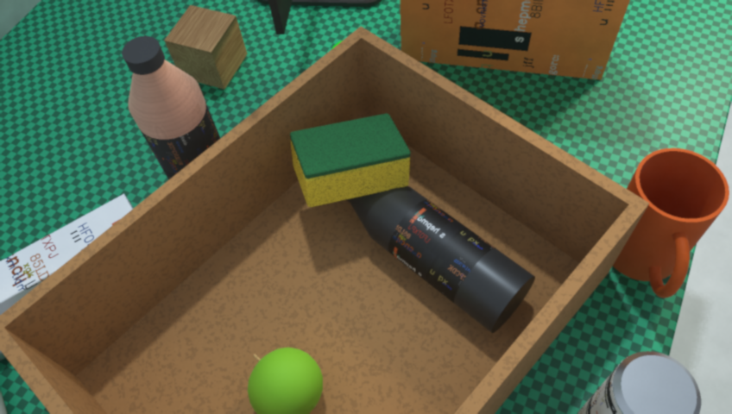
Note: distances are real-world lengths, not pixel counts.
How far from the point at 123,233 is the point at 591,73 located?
508 mm

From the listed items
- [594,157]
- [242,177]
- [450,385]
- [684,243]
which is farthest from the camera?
[594,157]

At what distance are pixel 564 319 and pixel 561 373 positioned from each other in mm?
56

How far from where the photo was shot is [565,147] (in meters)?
0.67

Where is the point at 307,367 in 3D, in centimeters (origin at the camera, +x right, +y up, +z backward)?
(-4.6, -12.6, -50.5)

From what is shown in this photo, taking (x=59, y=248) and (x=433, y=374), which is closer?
(x=433, y=374)

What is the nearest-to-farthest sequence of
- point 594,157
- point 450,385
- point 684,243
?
1. point 684,243
2. point 450,385
3. point 594,157

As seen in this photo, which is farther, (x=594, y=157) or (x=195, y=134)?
(x=594, y=157)

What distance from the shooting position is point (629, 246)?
1.819ft

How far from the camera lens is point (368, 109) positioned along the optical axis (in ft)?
2.25

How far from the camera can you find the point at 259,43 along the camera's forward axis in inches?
30.41

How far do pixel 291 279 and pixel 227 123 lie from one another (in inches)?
8.22

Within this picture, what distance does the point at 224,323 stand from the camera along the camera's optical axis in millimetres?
584

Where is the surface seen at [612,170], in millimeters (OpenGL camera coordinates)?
(247, 37, -648)

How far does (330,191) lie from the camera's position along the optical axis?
56.0 centimetres

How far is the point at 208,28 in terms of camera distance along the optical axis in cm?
70.7

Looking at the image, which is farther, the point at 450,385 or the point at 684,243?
the point at 450,385

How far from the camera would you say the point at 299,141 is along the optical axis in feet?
1.87

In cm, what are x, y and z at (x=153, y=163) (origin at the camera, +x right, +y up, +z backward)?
(-22.7, 4.6, -68.8)

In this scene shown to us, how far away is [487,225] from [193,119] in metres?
0.29

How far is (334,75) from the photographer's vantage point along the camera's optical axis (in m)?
0.60

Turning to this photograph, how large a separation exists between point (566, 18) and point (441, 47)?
0.14m

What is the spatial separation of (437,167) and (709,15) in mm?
386
